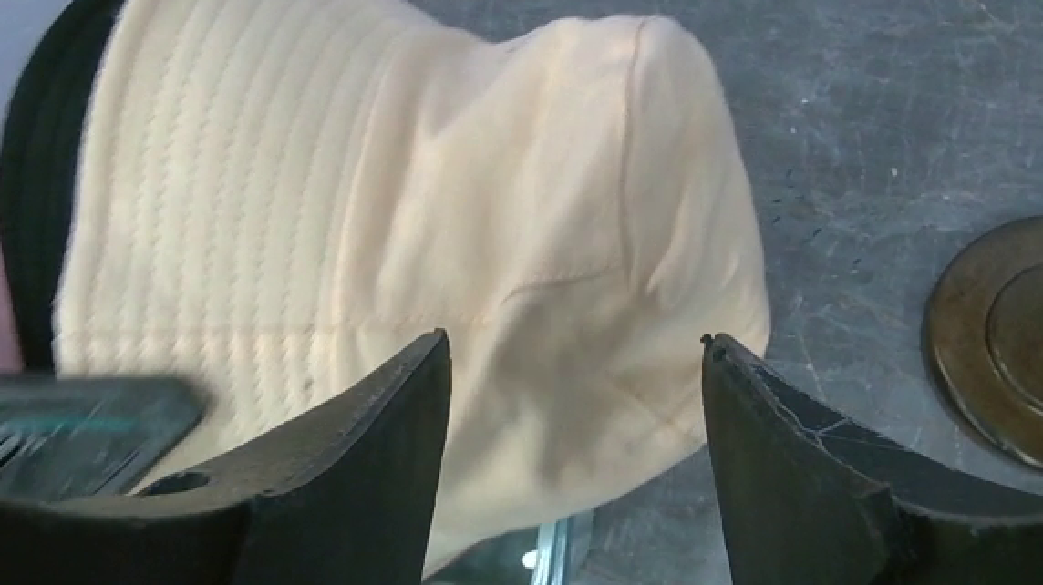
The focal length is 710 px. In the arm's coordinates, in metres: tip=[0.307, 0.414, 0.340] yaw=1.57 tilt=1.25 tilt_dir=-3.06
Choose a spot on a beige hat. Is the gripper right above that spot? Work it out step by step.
Beige hat: at (325, 175)
Going straight down, the gripper lands at: (629, 410)
Error right in the image ~ -0.062 m
Error up in the image ~ 0.049 m
Image right, in the arm's axes = (cos(yaw), sin(yaw)) = (cos(1.57), sin(1.57)) = (0.001, 1.000)
Image up, in the arm's axes = (-sin(yaw), cos(yaw)) = (-1.000, 0.001)
Move = error right * image right + error up * image up = -0.062 * (0.001, 1.000) + 0.049 * (-1.000, 0.001) = (-0.049, -0.062) m
Target = tip + move = (0.307, 0.414) + (-0.049, -0.062) = (0.258, 0.352) m
Distance to move = sqrt((-0.049)**2 + (-0.062)**2) = 0.079 m
Lined up (within 0.02 m)? 0.079 >= 0.02, so no
